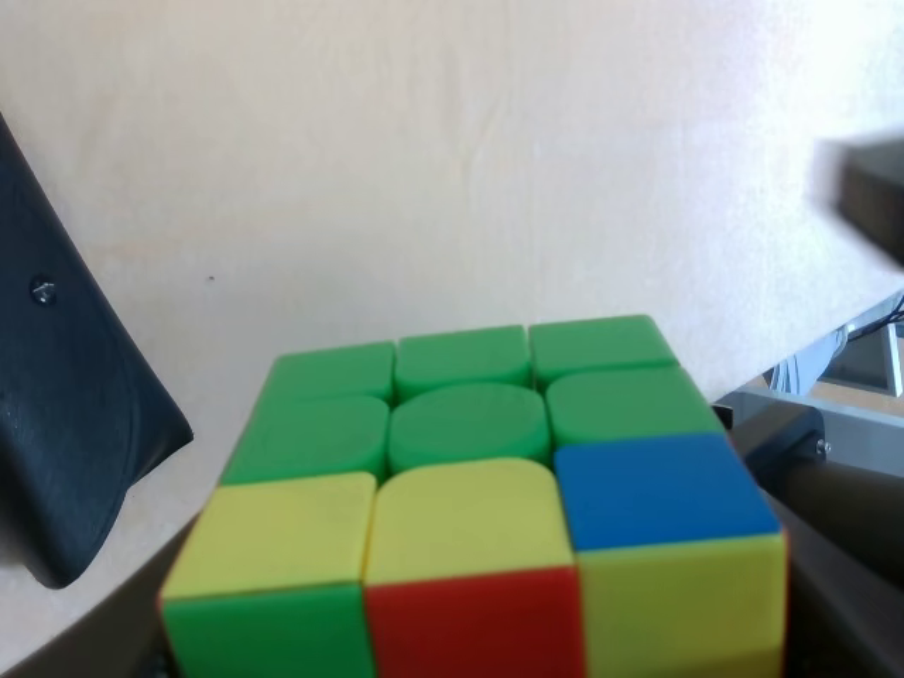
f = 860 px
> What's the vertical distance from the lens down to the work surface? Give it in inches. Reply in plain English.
The camera is 12.6 inches above the work surface.
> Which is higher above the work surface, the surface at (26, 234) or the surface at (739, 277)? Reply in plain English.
Of the surface at (26, 234) and the surface at (739, 277), the surface at (26, 234) is higher.
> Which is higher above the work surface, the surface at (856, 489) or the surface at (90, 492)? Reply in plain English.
Of the surface at (856, 489) and the surface at (90, 492), the surface at (856, 489) is higher.
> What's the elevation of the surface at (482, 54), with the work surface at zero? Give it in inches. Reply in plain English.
Measured up from the work surface, the surface at (482, 54) is at 0.0 inches.
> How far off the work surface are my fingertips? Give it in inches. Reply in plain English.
The tool tip's height over the work surface is 9.3 inches.
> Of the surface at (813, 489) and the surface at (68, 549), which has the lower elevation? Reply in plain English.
Of the surface at (813, 489) and the surface at (68, 549), the surface at (68, 549) is lower.
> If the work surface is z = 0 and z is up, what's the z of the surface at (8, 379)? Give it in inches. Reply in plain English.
The surface at (8, 379) is 1.2 inches above the work surface.
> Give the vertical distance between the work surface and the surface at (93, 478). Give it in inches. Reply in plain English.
The surface at (93, 478) is 1.2 inches above the work surface.
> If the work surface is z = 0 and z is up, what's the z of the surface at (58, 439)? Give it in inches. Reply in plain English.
The surface at (58, 439) is 1.2 inches above the work surface.
